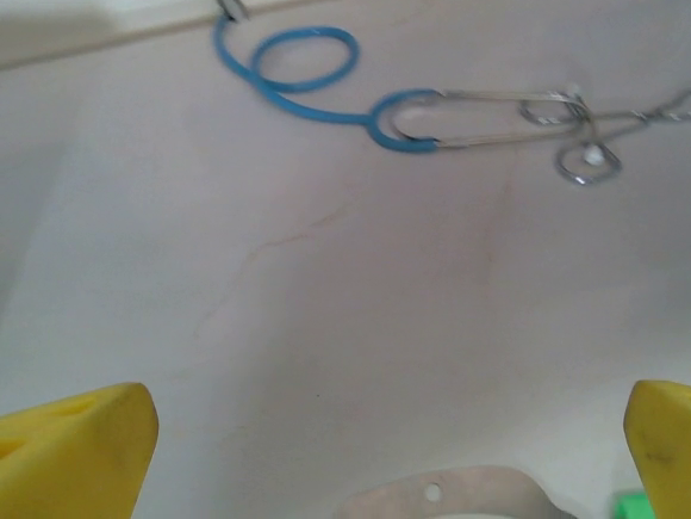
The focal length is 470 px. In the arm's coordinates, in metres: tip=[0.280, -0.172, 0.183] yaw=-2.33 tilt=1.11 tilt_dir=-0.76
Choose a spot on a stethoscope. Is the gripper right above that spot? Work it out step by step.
Stethoscope: pixel (586, 161)
Where the gripper would land: (387, 517)
Gap right in the picture ≈ 0.153 m
Gap up in the picture ≈ 0.232 m
Picture right, in the arm's axes = (cos(yaw), sin(yaw)) = (cos(-2.33), sin(-2.33)) = (-0.688, -0.725)
Picture up, in the arm's axes = (-sin(yaw), cos(yaw)) = (0.725, -0.688)
Move = gap right × picture right + gap up × picture up = 0.153 × (-0.688, -0.725) + 0.232 × (0.725, -0.688) = (0.063, -0.271) m
Goal = tip + move = (0.280, -0.172) + (0.063, -0.271) = (0.343, -0.443) m
Distance to move = √(0.063² + (-0.271)²) = 0.278 m
Lined up (within 0.02 m)? 0.278 ≥ 0.02, so no
